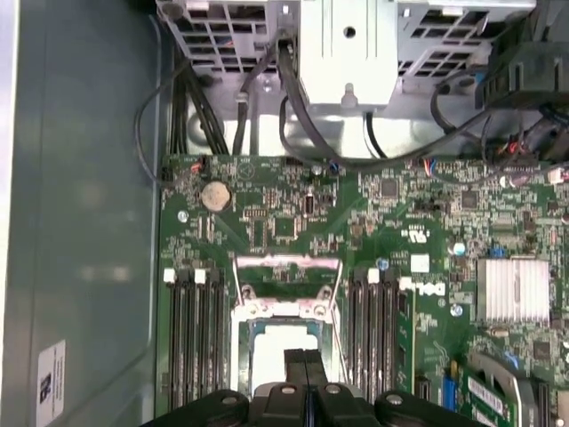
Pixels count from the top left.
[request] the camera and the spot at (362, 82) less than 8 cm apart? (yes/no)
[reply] No.
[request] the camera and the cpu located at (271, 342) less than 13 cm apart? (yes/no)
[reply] No.
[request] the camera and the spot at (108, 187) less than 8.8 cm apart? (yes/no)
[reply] No.
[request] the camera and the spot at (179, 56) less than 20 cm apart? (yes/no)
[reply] No.
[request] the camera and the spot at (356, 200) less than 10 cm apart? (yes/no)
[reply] No.
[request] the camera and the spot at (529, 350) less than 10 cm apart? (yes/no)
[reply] No.
